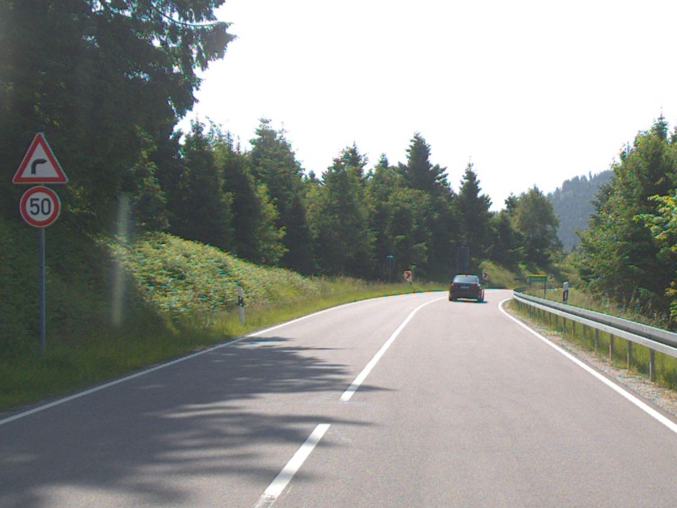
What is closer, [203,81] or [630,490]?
[630,490]

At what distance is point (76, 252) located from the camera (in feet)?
92.6

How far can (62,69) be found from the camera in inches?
1121

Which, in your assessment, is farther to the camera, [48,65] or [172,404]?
[48,65]

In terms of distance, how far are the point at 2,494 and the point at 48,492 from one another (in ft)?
1.09

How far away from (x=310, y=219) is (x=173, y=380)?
59.3 metres

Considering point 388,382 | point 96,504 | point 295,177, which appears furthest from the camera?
point 295,177

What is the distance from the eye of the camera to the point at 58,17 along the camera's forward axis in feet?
91.0

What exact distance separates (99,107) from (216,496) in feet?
72.6

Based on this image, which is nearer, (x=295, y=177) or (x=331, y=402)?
(x=331, y=402)

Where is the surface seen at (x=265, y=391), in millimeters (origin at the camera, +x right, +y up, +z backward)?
(-920, -1660, -13962)

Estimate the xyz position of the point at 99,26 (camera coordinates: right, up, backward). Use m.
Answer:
(-6.48, 5.92, -30.81)

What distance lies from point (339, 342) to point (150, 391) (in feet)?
28.3

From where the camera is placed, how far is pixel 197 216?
178ft

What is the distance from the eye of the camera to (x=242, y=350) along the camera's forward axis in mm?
21080

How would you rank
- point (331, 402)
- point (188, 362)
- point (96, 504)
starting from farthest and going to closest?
1. point (188, 362)
2. point (331, 402)
3. point (96, 504)

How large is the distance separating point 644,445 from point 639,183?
38.5 metres

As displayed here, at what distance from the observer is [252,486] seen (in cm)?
780

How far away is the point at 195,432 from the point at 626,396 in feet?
18.2

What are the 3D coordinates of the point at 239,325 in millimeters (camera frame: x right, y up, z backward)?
(-2504, -1757, -28269)

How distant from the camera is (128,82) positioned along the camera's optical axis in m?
30.3

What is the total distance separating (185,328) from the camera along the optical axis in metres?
27.3

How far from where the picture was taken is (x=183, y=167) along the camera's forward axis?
55.0 meters
